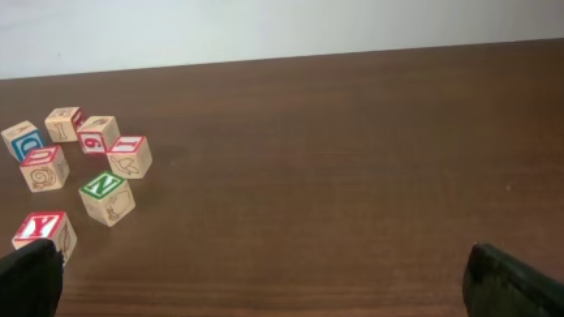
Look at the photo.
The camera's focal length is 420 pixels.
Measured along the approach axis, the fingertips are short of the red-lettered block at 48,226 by 17.8 centimetres.
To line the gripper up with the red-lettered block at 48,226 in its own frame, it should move 16.1 centimetres to the left and 14.1 centimetres down.
